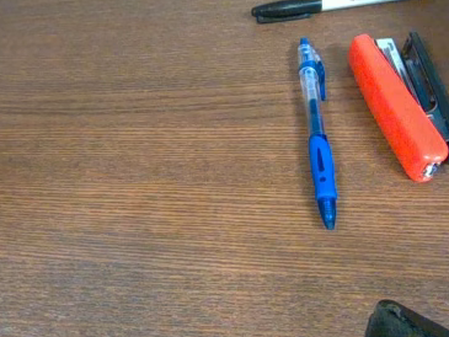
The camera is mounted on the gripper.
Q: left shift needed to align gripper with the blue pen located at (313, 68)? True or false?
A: False
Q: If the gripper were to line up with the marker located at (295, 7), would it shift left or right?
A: Right
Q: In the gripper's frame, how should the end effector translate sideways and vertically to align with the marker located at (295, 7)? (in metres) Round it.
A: 0.09 metres to the right, 0.06 metres up
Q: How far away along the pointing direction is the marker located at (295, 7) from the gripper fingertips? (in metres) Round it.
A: About 0.25 metres
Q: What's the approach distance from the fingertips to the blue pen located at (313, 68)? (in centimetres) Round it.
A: About 19 centimetres
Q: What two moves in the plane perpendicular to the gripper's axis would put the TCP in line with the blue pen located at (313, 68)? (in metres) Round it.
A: 0.09 metres to the right, 0.02 metres up
